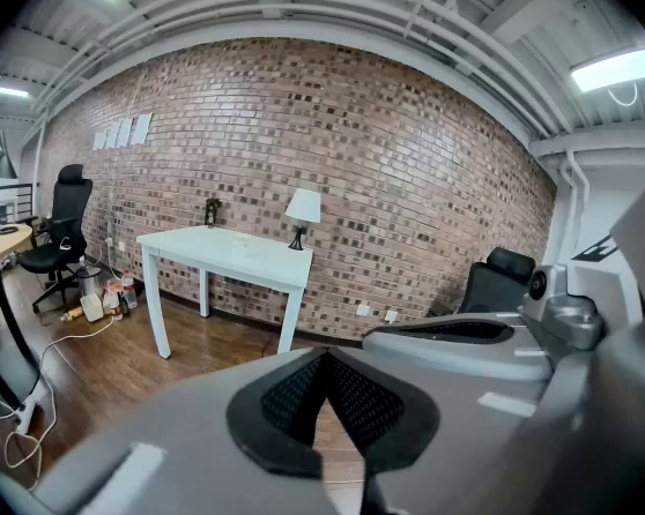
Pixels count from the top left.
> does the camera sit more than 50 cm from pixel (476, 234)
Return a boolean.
True
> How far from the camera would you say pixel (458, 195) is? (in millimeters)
1153 mm
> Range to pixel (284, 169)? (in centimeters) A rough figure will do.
110 cm
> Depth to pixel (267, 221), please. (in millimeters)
1172 mm
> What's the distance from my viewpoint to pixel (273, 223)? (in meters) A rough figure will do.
1.18 m
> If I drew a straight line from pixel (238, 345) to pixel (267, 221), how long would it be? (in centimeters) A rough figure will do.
94 cm
